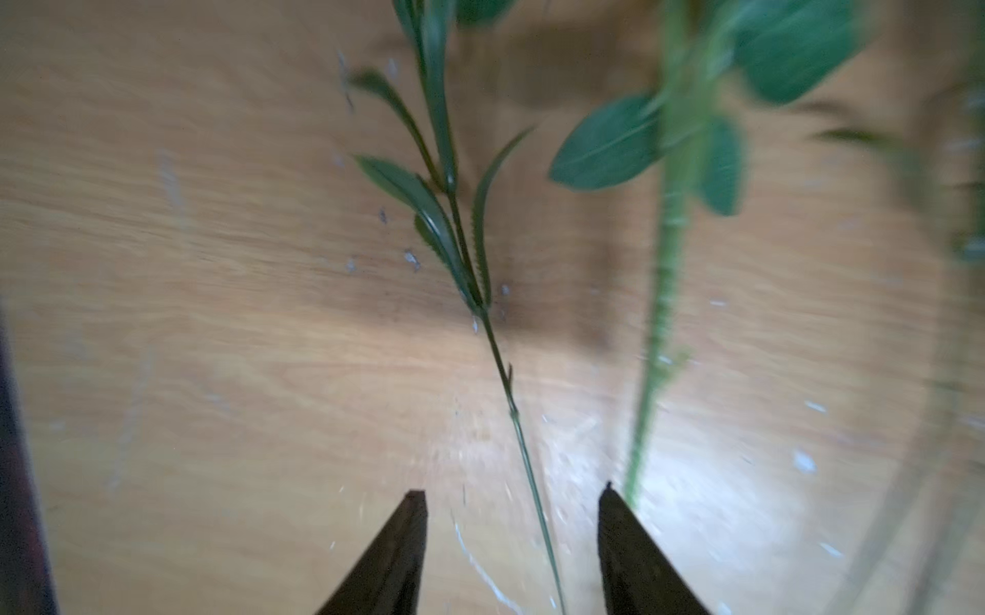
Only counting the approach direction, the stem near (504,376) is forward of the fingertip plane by 48 mm.
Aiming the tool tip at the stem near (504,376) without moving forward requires 0 mm left and 5 mm up.
